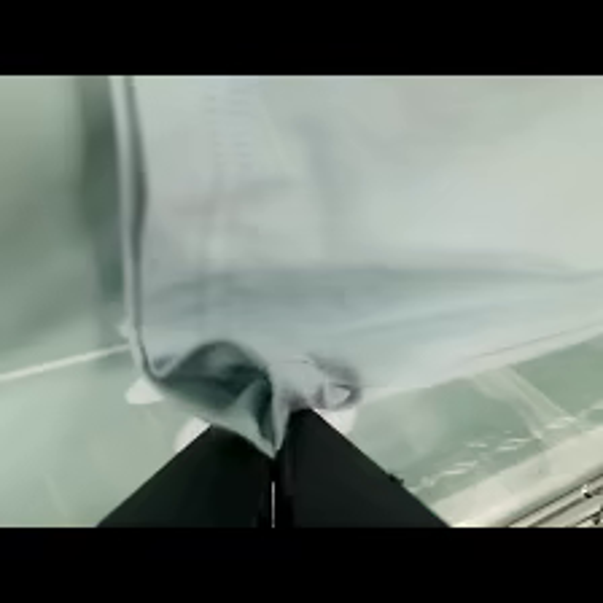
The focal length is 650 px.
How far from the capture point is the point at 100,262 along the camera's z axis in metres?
0.142

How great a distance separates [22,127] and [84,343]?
0.054m

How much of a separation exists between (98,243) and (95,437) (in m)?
0.059

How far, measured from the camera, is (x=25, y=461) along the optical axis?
164mm

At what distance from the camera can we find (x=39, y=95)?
11.6 cm

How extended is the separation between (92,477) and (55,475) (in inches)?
0.44

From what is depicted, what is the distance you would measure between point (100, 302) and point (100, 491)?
0.213 ft

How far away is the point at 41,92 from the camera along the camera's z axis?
116mm

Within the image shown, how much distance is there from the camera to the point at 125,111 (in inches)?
4.85

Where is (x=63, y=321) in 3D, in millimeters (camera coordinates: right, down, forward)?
(-49, 2, 146)

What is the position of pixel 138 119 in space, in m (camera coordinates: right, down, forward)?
(-0.027, -0.037, 0.123)

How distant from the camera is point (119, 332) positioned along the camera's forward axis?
0.155 meters

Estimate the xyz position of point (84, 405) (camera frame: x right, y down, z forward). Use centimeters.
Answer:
(-5.0, 2.4, 16.3)

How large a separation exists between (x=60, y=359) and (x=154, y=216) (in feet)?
0.139

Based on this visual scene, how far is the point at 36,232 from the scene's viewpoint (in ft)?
0.429

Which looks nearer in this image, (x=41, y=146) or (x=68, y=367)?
(x=41, y=146)

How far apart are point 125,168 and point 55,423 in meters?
0.070

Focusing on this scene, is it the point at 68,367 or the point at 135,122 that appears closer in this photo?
the point at 135,122

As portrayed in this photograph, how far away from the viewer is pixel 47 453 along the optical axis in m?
0.166

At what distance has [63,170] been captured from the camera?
0.412ft
